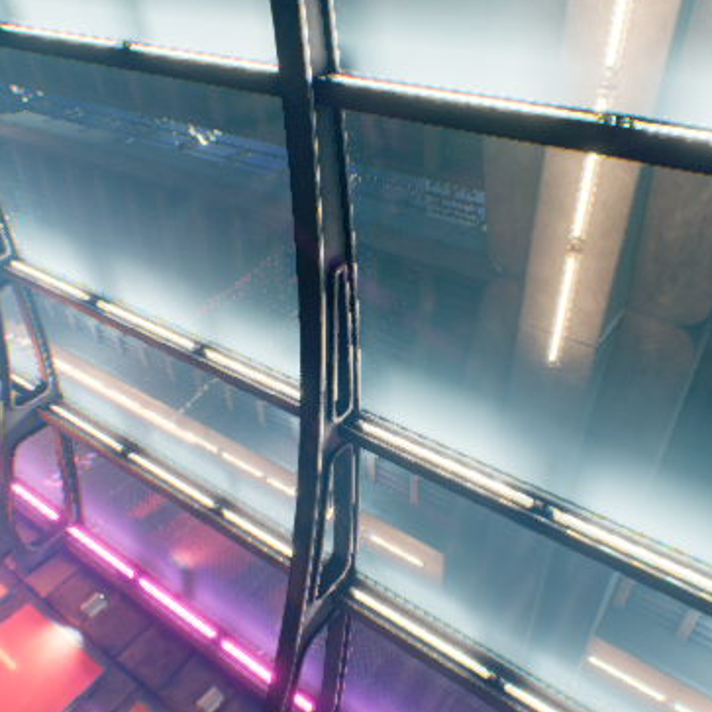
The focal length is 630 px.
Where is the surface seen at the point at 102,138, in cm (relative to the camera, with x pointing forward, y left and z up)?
(2577, 992, 847)

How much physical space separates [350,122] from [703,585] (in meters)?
13.7

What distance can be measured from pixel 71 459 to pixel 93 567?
267cm

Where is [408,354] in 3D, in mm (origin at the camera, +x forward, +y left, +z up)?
(18325, -1583, -9)

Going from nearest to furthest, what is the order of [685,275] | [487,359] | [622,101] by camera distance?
[622,101] < [685,275] < [487,359]

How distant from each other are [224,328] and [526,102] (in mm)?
17250

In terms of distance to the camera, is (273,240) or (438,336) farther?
(273,240)

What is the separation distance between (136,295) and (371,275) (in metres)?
10.0

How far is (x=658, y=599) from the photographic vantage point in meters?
16.9

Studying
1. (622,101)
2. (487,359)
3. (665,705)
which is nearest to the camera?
(622,101)

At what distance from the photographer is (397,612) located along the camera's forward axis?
834 centimetres

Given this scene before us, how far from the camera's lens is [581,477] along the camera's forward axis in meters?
13.5

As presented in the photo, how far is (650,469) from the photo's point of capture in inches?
504

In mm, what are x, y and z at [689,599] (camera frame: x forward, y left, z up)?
(5242, -2914, -2133)

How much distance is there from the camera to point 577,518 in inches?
236

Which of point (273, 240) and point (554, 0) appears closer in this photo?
point (554, 0)

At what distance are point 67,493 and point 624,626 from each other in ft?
49.2

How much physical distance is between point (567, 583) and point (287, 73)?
14.3 metres

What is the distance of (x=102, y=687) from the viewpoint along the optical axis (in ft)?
38.3

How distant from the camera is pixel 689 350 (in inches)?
454

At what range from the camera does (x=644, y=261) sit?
11065 millimetres

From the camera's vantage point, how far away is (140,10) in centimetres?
1845

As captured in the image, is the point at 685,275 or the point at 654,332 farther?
the point at 654,332
